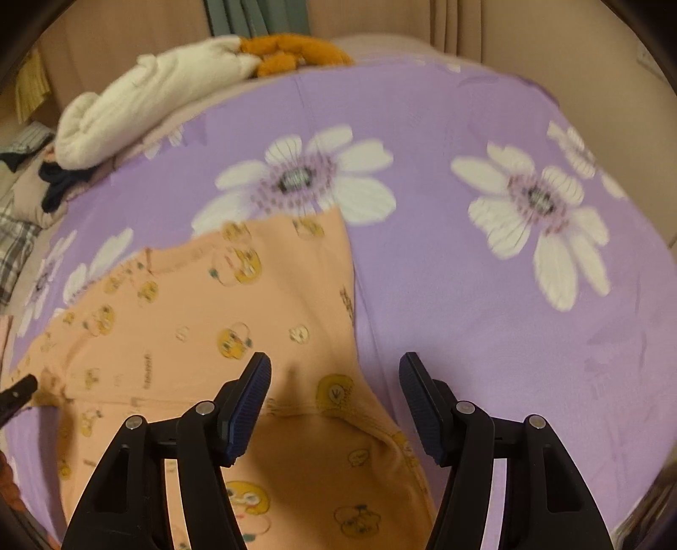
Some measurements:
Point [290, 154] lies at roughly 12.3 in from the camera.
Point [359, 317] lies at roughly 7.0 in from the camera.
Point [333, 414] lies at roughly 5.5 in from the camera.
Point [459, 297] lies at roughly 7.0 in from the camera.
